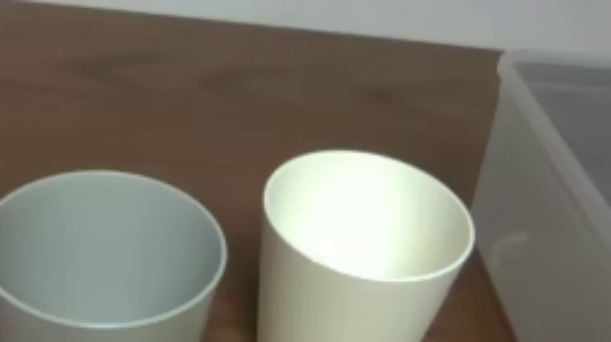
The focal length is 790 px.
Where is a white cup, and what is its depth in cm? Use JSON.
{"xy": [367, 231], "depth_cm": 32.2}
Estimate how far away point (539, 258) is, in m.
0.320
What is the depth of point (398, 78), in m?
0.568
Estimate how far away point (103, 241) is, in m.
0.288
